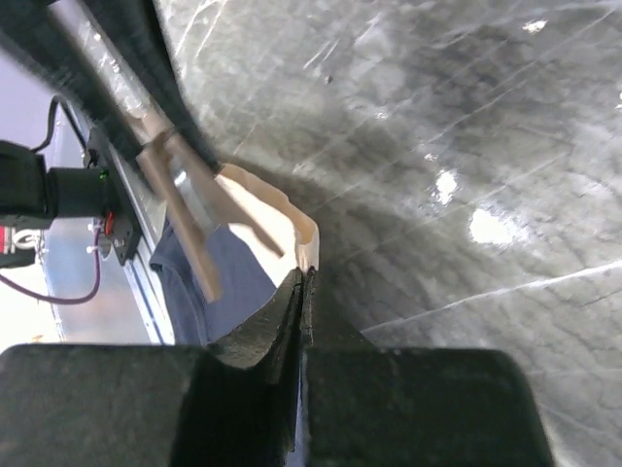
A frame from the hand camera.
Measured from the camera, the closer of pixel column 329, row 335 and pixel column 559, row 102 is pixel column 329, row 335.
Measured from the camera, the closer of pixel column 51, row 196 and pixel column 263, row 349 is pixel column 263, row 349.
Measured from the camera, the closer of pixel column 59, row 240 and pixel column 253, row 436 is pixel column 253, row 436.
